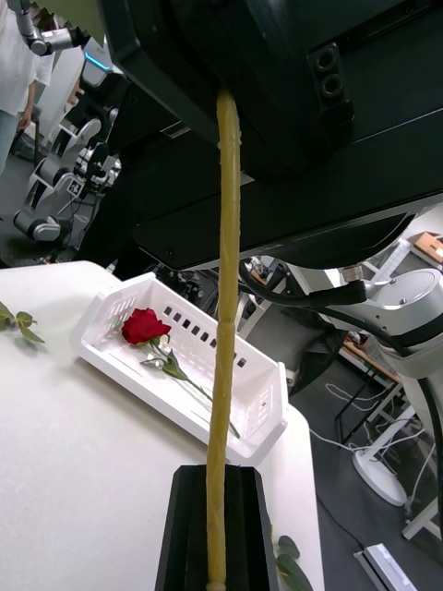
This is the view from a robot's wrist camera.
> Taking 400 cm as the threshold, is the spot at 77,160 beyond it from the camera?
no
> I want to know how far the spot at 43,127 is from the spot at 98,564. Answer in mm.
5771 mm
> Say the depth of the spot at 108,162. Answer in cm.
211.3 cm
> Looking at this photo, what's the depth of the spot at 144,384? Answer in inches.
22.6 in
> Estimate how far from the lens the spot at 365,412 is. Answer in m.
3.818 m
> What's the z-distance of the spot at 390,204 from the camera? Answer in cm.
9.5 cm
